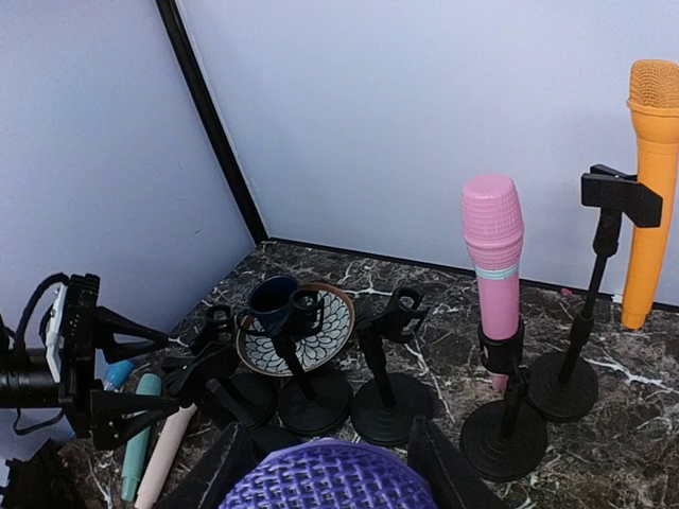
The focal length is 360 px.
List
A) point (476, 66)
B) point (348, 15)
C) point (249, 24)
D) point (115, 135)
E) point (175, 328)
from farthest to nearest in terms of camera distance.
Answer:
point (175, 328), point (115, 135), point (249, 24), point (348, 15), point (476, 66)

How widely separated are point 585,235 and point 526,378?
0.336m

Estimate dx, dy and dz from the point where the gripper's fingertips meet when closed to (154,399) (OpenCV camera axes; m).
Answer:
(-0.144, 0.067, 0.165)

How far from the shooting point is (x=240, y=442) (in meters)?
0.081

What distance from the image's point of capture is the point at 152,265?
723 millimetres

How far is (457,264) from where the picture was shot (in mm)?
663

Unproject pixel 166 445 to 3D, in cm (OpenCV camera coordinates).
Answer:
(-24.6, 28.6, 45.6)

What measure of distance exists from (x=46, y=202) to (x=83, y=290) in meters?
0.455

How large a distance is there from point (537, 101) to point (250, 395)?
591 millimetres

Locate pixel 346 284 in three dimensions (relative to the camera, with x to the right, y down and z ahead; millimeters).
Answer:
(32, 57, 695)

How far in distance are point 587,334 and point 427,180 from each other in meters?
0.363

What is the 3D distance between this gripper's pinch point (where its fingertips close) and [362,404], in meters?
0.400

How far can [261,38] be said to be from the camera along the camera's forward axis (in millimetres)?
575

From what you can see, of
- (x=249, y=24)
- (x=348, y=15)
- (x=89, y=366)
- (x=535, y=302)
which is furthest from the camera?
(x=249, y=24)

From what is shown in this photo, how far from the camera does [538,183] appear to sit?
18.76 inches

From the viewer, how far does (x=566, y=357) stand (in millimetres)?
363

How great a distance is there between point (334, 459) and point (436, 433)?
28 millimetres

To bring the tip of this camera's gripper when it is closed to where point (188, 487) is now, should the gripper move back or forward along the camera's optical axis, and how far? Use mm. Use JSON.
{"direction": "back", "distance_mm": 34}

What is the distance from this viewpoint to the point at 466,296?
1.922 feet

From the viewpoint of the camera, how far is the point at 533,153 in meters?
0.455

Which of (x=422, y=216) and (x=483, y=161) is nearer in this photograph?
(x=483, y=161)

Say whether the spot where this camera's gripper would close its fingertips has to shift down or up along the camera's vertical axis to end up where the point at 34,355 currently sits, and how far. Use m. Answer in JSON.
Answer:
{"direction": "down", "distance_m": 0.035}

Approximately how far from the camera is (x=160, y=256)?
738 mm

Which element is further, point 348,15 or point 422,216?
point 422,216

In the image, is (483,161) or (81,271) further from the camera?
(81,271)

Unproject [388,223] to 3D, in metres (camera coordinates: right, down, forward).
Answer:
(0.115, -0.062, 0.699)

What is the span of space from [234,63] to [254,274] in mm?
459
